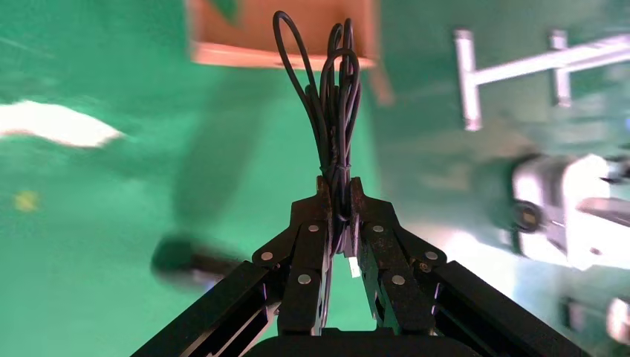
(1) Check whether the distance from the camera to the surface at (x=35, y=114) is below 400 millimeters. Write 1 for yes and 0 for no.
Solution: 1
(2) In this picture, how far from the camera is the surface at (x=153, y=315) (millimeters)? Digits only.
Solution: 309
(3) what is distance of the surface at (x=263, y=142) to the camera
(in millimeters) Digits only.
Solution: 348
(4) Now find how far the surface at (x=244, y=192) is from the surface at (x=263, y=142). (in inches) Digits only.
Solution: 2.2
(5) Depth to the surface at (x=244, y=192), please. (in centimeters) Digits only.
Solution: 34.2
